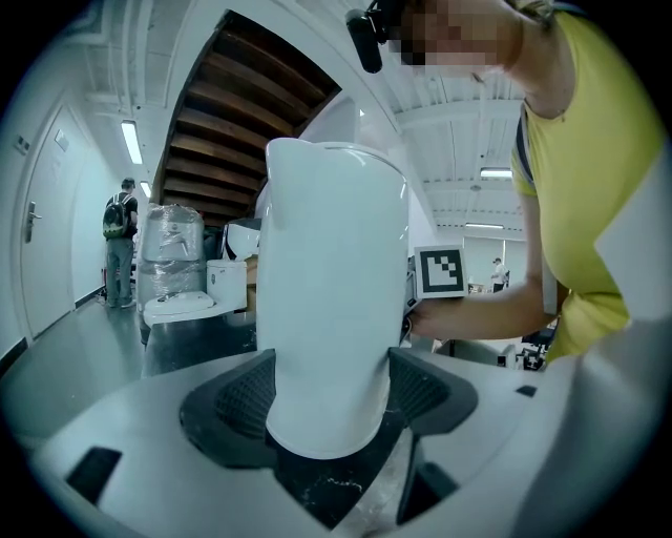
In this image, the depth of pixel (458,183) is roughly 2.5 m.
The depth of pixel (259,161) is 1.6 m.
Depth comparison of pixel (467,179) and pixel (442,213): the farther is pixel (442,213).
In this image, the depth of pixel (249,268) is roughly 1.1 m.
The distance between the camera and pixel (202,233) comes out to 1.1 m.
The depth at pixel (471,195) is 2.9 m.
Pixel (471,195) and pixel (442,213) are 1.4 m apart.
